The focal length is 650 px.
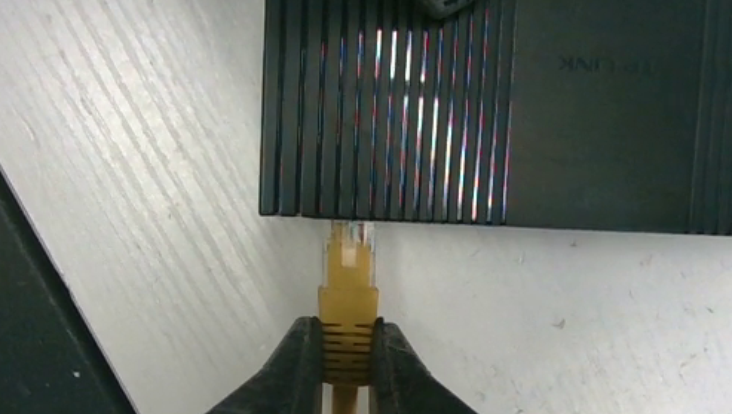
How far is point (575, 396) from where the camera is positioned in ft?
0.540

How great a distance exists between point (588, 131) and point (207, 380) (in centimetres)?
10.8

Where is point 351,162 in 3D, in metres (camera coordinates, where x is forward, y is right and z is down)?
(0.131, -0.003, -0.009)

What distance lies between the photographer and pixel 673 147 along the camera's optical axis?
0.136 metres

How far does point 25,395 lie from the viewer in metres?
0.158

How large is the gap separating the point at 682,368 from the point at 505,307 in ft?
0.165

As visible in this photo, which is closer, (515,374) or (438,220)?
(438,220)

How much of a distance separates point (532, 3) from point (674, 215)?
54 millimetres

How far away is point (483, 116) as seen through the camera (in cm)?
13.2

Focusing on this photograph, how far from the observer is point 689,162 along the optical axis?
13.7cm

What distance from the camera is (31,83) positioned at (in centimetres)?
15.5

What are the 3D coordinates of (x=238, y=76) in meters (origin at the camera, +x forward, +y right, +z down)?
(0.157, -0.031, -0.031)

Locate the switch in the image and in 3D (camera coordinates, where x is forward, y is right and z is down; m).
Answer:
(625,80), at (0.135, 0.053, -0.026)

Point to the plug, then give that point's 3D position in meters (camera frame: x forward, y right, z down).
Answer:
[349, 290], at (0.138, -0.003, 0.018)

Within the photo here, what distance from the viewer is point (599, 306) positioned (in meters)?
0.164

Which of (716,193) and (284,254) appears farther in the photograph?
(284,254)

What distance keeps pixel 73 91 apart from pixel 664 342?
0.160 meters

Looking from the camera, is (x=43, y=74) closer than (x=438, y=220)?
No

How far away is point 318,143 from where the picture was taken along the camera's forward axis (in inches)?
5.19
